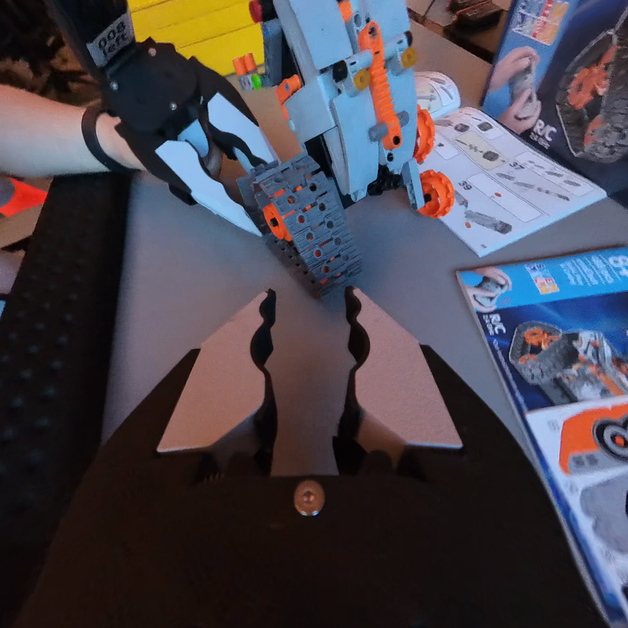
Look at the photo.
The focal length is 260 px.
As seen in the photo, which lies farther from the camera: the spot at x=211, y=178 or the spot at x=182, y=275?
the spot at x=182, y=275

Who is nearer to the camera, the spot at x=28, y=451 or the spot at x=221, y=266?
the spot at x=28, y=451

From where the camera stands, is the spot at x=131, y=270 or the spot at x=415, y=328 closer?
the spot at x=415, y=328

